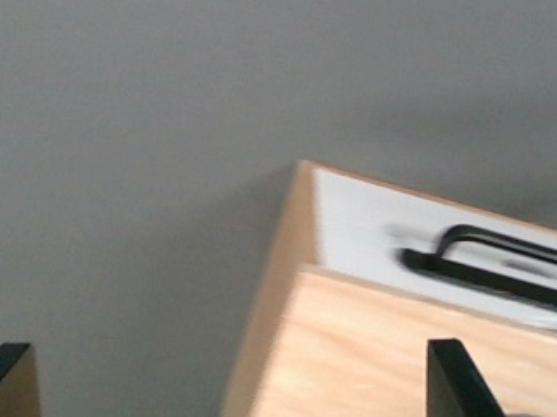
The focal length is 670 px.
how far from the black handle at pixel column 433, row 262 are the gripper tips right now 283 millimeters
